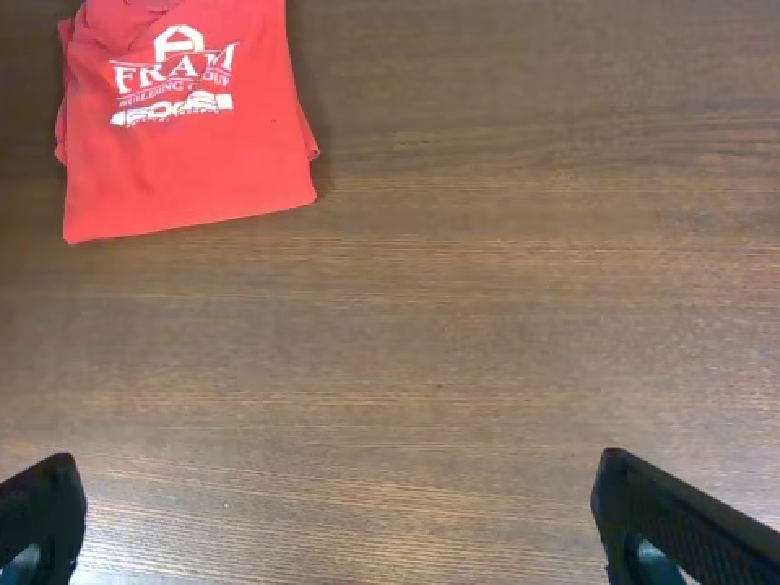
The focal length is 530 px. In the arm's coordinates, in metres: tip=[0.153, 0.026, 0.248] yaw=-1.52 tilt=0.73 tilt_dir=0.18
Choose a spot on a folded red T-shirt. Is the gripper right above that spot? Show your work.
Folded red T-shirt: pixel (182, 121)
Spot straight below the gripper: (386, 450)
Error right in the picture ≈ -0.143 m
Error up in the picture ≈ 0.228 m
Picture right, in the arm's axes = (cos(yaw), sin(yaw)) = (cos(-1.52), sin(-1.52)) = (0.051, -0.999)
Picture up, in the arm's axes = (-sin(yaw), cos(yaw)) = (0.999, 0.051)
Move = error right × picture right + error up × picture up = -0.143 × (0.051, -0.999) + 0.228 × (0.999, 0.051) = (0.220, 0.154) m
Goal = tip + move = (0.153, 0.026) + (0.220, 0.154) = (0.373, 0.180) m
Distance to move = √(0.220² + 0.154²) = 0.269 m
Lined up (within 0.02 m)? 0.269 ≥ 0.02, so no
